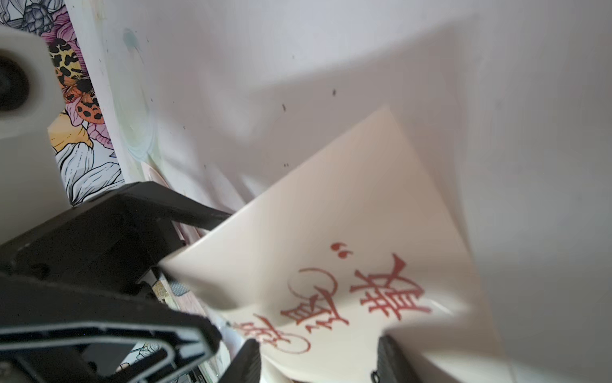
1. How far is the spot at pixel (446,333) from the spot at pixel (68,134)? (in centimetres) Tell me briefly.
Straight line: 75.6 centimetres.
2. How far is the spot at pixel (35,284) from the spot at pixel (205,327)? (in centimetres) Tell me briefly.
Straight line: 6.2 centimetres.
3. How far is the spot at pixel (294,13) from the spot at pixel (295,62)? (in centimetres) Tell me briefly.
Straight line: 1.2 centimetres.
4. Find the depth of the spot at pixel (257,49). (in centimetres) Answer in a sentence.
It's 10.2 centimetres away.
5. Tell me the distance from the viewpoint to the spot at pixel (295,62). (in centimetres) Answer in a sentence.
It's roughly 8.8 centimetres from the lens.
6. How far from the camera would you say the spot at pixel (35,284) is? (in centimetres) Answer in a sentence.
Its depth is about 10.1 centimetres.
7. What's the distance to the spot at pixel (446,333) from the camera position? (in centimetres) Answer in a sentence.
The camera is 7.4 centimetres from the spot at pixel (446,333).
8. Does the spot at pixel (294,13) sit beyond the 20 centimetres mark from the camera? Yes or no?
no
